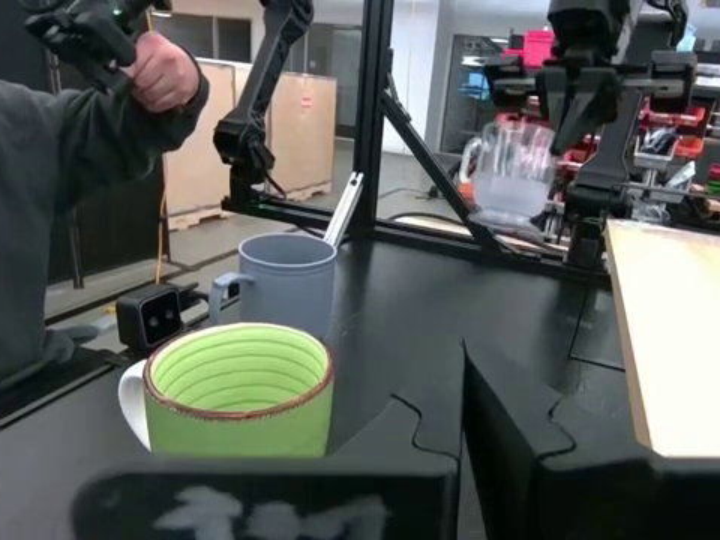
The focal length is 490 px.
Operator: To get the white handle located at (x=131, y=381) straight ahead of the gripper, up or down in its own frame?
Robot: In the gripper's frame, pointing straight at the white handle located at (x=131, y=381) requires the gripper to move down.
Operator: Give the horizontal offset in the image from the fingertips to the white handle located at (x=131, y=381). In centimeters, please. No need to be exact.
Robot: The side-to-side move that centers the gripper on the white handle located at (x=131, y=381) is 17 cm to the left.
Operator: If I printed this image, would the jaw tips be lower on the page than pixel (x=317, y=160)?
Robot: Yes.
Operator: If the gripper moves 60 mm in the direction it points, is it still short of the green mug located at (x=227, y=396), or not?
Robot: yes
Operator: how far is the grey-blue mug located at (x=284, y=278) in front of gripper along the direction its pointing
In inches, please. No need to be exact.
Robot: To be level with the grey-blue mug located at (x=284, y=278), the gripper must still advance 12 in.
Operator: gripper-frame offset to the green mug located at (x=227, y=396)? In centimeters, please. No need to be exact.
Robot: Using the gripper's own axes, the move from the fingertips to the green mug located at (x=227, y=396) is 11 cm to the left, 11 cm down and 13 cm forward.
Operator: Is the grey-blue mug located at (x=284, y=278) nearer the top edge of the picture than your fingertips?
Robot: Yes.
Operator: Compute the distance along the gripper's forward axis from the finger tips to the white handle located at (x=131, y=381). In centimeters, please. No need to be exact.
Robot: Along where the gripper points, the separation between its tips and the white handle located at (x=131, y=381) is 13 cm.
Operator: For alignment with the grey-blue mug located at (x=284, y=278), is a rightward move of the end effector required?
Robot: no
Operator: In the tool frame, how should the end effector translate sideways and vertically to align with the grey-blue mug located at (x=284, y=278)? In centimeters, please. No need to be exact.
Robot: To center the grey-blue mug located at (x=284, y=278) on the tool axis, the gripper moves 12 cm to the left and 10 cm down.
